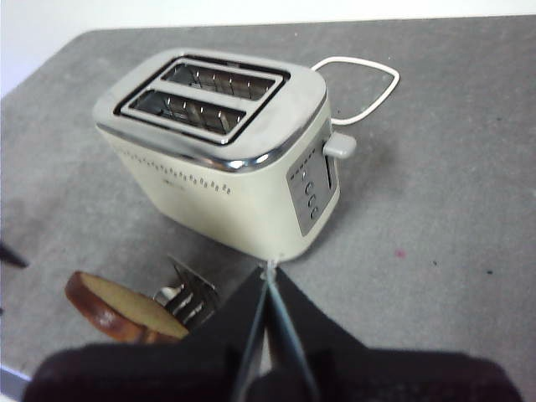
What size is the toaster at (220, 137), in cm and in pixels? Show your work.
Real span: about 28.9 cm
Endpoints: (106, 91), (339, 185)
Span in pixels = sqrt((339 - 106)^2 + (185 - 91)^2) = 251 px
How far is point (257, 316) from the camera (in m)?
0.10
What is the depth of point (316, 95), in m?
0.35
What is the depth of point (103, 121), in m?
0.40
